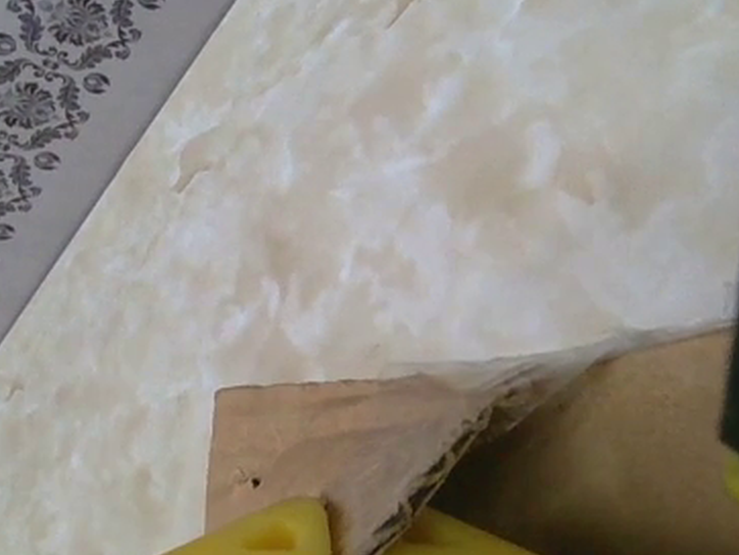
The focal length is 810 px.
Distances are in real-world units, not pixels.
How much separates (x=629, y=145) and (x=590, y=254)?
3.9cm

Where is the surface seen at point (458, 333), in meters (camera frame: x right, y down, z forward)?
(0.033, 0.021, 0.304)

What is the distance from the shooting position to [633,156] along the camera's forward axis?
270 millimetres

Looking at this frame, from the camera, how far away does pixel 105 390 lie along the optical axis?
455mm

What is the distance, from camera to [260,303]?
15.01 inches

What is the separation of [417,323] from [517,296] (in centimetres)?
4.5

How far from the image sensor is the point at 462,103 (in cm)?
32.3

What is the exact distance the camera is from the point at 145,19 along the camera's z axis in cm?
42.9

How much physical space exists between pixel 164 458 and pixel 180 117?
19.1 cm

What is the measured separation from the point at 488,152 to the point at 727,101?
3.45 inches

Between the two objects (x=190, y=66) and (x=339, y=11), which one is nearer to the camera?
(x=339, y=11)

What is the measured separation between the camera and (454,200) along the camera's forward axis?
0.32 metres

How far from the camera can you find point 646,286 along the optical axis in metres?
0.26

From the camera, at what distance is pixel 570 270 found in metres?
0.28

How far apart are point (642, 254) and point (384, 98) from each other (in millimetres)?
140

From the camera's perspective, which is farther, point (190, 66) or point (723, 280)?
point (190, 66)

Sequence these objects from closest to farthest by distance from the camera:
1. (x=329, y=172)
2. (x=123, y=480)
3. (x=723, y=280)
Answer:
(x=723, y=280), (x=329, y=172), (x=123, y=480)

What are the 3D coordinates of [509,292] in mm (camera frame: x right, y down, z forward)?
(50, 5, 292)

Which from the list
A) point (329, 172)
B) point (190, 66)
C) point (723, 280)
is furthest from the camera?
point (190, 66)

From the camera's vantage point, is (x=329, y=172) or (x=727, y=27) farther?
(x=329, y=172)

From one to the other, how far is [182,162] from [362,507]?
0.39 meters

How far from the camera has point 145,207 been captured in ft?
1.52

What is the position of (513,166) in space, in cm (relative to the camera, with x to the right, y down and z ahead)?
(5.4, -4.2, 30.1)
